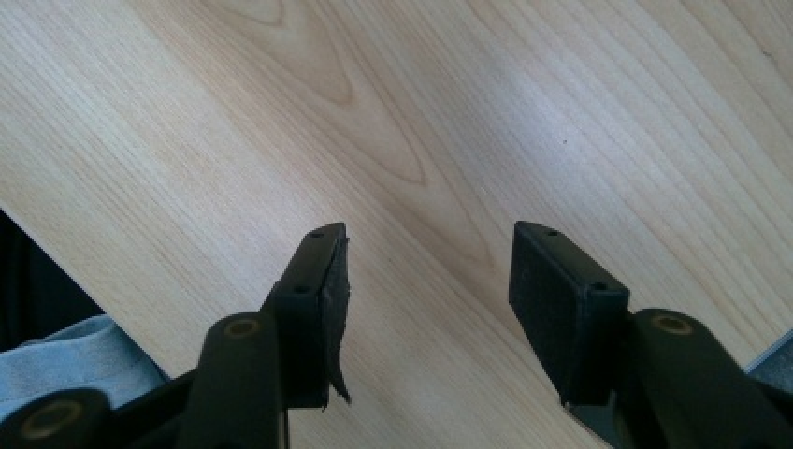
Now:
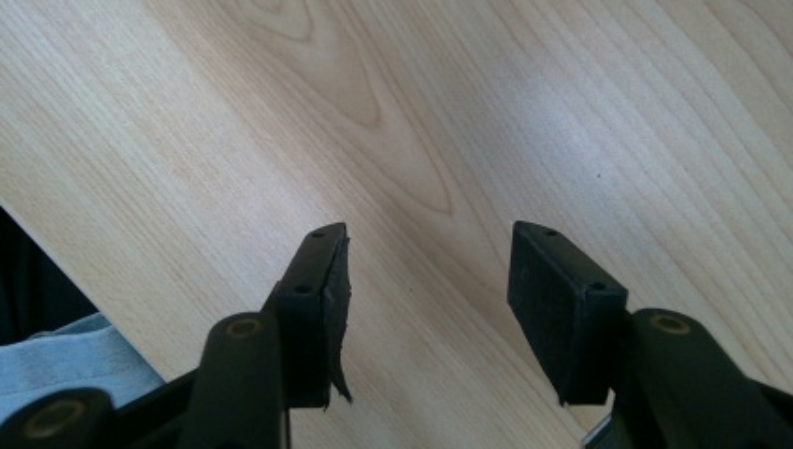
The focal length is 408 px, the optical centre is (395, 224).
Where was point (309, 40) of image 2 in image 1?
[280, 22]
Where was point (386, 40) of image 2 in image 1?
[354, 20]
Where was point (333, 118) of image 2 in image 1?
[307, 97]
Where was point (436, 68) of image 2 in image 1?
[403, 45]
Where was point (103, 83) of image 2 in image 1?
[84, 72]
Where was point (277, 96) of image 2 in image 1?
[252, 78]
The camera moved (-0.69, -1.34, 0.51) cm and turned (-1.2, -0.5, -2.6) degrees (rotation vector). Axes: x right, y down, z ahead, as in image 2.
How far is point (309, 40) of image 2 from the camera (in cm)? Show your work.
Same point in image 1: (280, 22)
Lens distortion: small
Without the rotation = (280, 22) rotated by (1.2, 0.5, 2.6) degrees = (292, 7)
Disparity in y = 7 - 40 = -33 px
Pixels from centre = 7 - 224 = -217 px
Depth = (focal length · move down - pixels from centre · move ahead) / disparity = (408 · (-1.34) - (-217) · 0.51) / (-33) = (-546.72 - (-110.67)) / (-33) = -436.05 / (-33) = 13.2 cm
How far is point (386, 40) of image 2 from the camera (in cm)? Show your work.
Same point in image 1: (354, 20)
Lens distortion: small
Without the rotation = (354, 20) rotated by (1.2, 0.5, 2.6) degrees = (367, 8)
Disparity in y = 8 - 40 = -32 px
Pixels from centre = 8 - 224 = -216 px
Depth = (focal length · move down - pixels from centre · move ahead) / disparity = (408 · (-1.34) - (-216) · 0.51) / (-32) = (-546.72 - (-110.16)) / (-32) = -436.56 / (-32) = 13.6 cm
